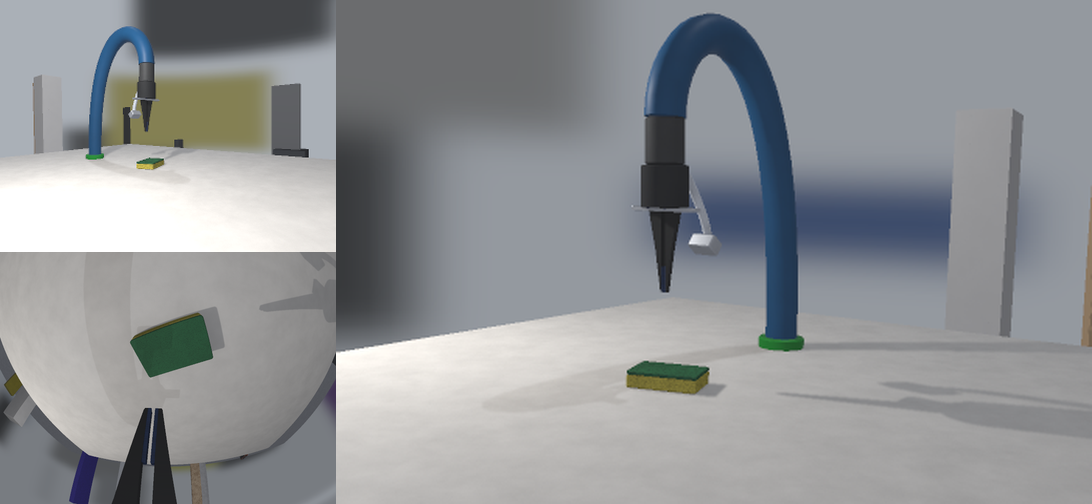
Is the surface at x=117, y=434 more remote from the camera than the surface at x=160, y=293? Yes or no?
yes
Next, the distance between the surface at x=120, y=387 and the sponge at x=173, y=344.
15.7 cm
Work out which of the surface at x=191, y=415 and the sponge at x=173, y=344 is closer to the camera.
the sponge at x=173, y=344
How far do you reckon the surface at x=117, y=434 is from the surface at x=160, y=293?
43.5 cm
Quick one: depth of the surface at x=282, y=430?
45.2 cm
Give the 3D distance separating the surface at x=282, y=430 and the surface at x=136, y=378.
73.1 cm
